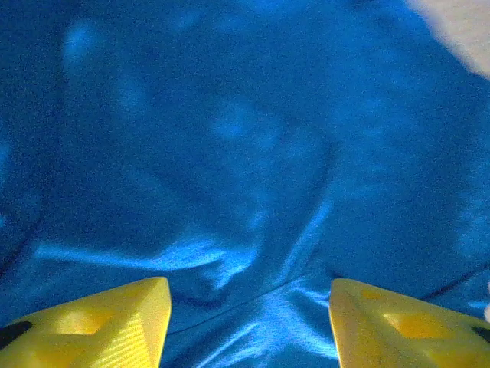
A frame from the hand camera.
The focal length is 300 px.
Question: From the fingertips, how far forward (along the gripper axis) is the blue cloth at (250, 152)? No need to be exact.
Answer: 11 centimetres more.

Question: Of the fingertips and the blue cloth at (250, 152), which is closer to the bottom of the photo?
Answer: The fingertips are closer to the bottom edge than the blue cloth at (250, 152).

